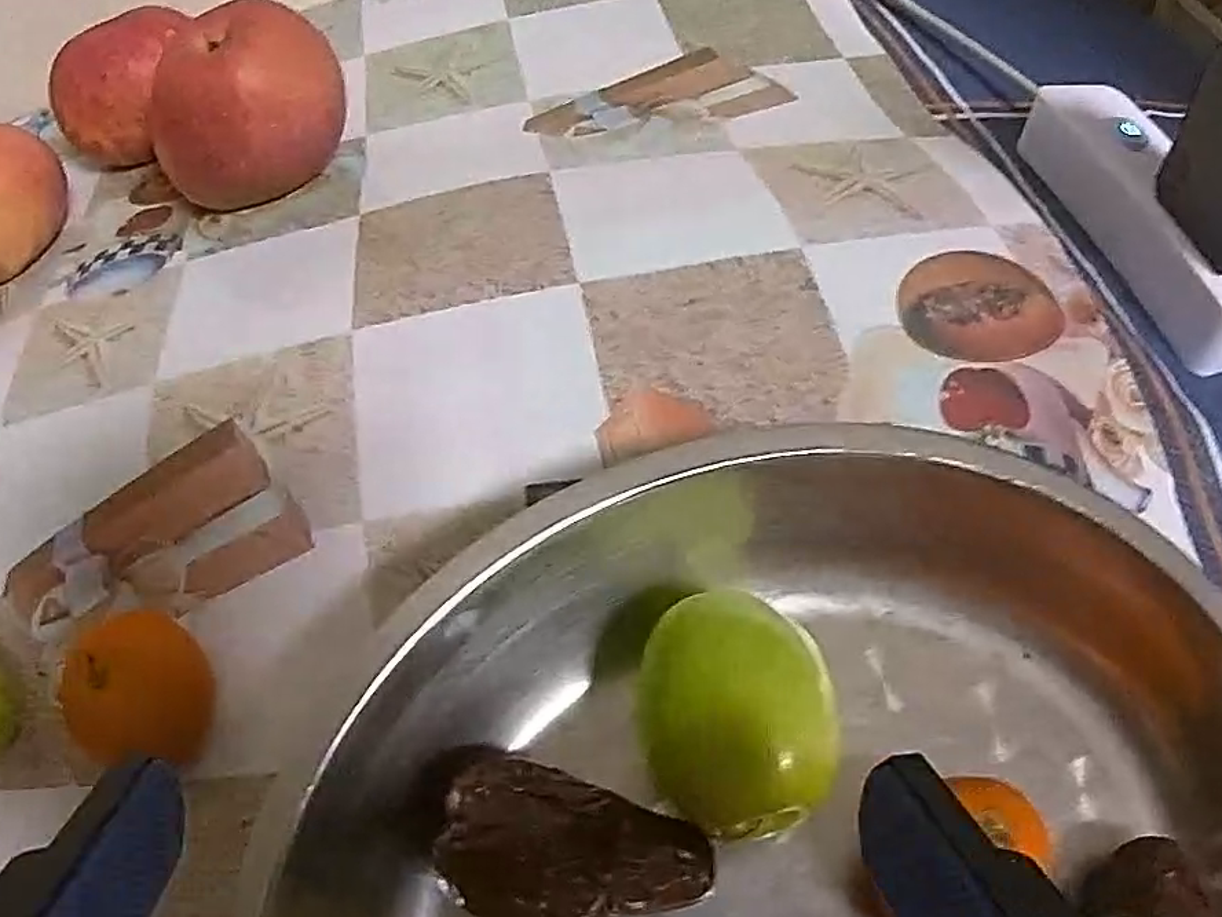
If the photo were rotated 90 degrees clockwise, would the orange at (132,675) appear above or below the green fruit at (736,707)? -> above
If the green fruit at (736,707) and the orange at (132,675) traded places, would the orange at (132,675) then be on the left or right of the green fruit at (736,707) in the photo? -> right
